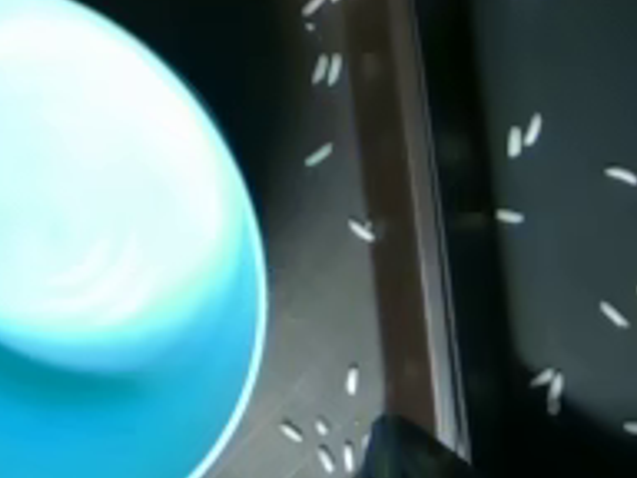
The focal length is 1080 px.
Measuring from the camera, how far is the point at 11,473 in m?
0.24

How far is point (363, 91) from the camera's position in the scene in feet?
0.77

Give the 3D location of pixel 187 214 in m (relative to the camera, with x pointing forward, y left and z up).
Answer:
(0.243, 0.029, 0.005)

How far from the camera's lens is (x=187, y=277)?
247 millimetres

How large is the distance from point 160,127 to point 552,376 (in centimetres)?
9.7

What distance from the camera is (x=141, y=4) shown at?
0.24 meters

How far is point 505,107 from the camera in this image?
23.5 centimetres

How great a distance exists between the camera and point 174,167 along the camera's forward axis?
241mm

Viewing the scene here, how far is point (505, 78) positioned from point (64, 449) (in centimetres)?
12.3

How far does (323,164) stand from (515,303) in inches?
1.91

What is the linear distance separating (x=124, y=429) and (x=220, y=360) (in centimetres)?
2.9

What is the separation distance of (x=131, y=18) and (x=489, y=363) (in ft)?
0.35

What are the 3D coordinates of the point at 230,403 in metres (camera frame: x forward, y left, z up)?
(0.216, 0.018, -0.032)

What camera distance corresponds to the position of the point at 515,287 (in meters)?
0.24

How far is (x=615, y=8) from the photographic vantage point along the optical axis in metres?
0.23

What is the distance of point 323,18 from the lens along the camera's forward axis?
232 mm

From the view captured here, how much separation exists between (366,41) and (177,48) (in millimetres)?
41

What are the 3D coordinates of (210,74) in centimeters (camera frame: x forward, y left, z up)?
(23.9, 2.3, 3.6)
